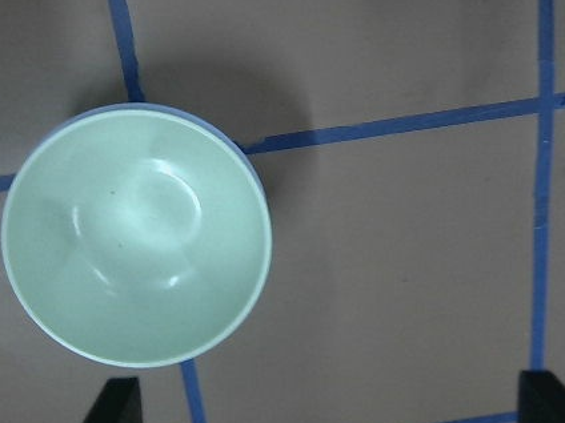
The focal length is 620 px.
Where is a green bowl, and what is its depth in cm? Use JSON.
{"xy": [136, 224], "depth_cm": 37.2}
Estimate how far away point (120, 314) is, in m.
0.35
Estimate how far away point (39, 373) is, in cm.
41.9
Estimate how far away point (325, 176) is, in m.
0.39
